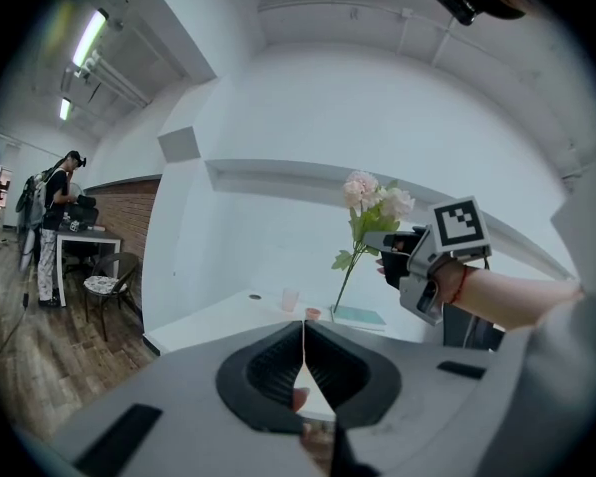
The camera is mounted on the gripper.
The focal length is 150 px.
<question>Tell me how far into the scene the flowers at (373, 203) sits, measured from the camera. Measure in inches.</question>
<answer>Somewhere near 9.0 in.</answer>
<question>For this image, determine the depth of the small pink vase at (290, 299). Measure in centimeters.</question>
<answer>It's about 66.2 cm away.</answer>
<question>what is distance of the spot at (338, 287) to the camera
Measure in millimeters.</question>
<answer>Close to 779 mm.</answer>
